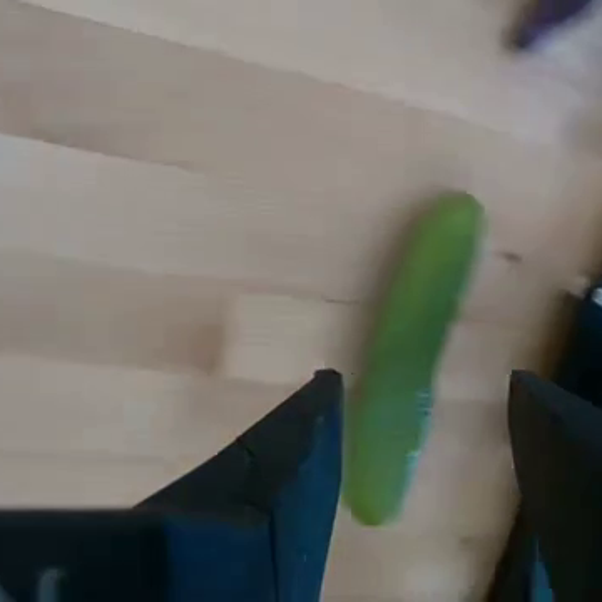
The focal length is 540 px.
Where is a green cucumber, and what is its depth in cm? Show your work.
Pixel: (395, 393)
Edge pixels: (359, 519), (451, 194)
Size in pixels = sqrt((451 - 359)^2 + (519 - 194)^2) = 338 px
Actual size ≈ 16.1 cm
Distance from the camera = focal length * actual size / size in pixels = 540 * 16.1 / 338 = 25.7 cm
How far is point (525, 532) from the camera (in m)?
0.332
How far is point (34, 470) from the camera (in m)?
0.255
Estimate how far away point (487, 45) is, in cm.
23.8
